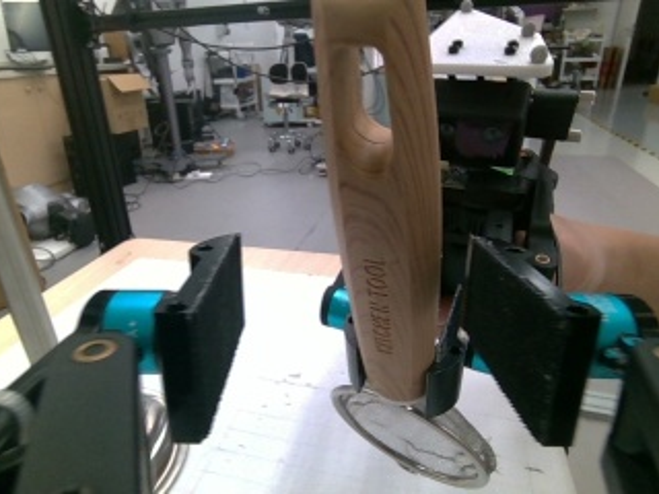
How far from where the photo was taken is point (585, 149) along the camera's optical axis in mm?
3871

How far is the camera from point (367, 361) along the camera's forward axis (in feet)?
0.453

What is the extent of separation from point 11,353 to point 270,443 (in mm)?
293

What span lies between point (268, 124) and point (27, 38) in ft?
7.314

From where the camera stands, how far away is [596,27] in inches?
211.70

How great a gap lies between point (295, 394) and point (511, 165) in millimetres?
264

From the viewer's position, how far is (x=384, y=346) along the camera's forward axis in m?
0.128

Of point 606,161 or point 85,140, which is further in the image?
point 606,161

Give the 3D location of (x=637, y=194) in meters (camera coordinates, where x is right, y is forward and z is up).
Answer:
(1.883, 2.797, 0.322)

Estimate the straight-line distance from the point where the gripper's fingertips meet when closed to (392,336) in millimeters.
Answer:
24

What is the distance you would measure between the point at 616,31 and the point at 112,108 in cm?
555.1

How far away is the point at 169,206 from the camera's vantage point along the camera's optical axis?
2.783m

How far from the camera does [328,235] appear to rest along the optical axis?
7.612ft

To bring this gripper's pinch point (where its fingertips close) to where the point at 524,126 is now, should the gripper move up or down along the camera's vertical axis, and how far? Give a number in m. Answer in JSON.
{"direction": "up", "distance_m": 0.055}

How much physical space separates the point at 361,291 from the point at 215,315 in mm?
43

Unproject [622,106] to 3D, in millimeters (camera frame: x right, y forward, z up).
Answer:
(3399, 5287, 1638)

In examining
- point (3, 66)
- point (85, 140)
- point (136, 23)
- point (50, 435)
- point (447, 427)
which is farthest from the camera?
point (3, 66)

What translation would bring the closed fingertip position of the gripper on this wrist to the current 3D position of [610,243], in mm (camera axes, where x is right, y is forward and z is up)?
(154, 145, 9)

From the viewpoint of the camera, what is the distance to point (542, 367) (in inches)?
2.93

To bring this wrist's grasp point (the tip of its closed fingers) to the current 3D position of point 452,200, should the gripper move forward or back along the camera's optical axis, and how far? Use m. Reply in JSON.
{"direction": "forward", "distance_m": 0.085}

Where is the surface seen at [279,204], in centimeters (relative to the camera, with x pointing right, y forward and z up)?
(-31.4, 275.4, 26.1)

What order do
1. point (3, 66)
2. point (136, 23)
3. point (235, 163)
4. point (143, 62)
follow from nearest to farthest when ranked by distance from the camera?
point (136, 23), point (3, 66), point (143, 62), point (235, 163)

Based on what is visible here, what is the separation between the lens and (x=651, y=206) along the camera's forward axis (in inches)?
102.00

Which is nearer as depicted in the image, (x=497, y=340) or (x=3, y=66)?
(x=497, y=340)

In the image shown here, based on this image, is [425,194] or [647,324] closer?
[647,324]

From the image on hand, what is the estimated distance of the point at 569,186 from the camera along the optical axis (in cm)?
296.2

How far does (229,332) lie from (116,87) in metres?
3.210
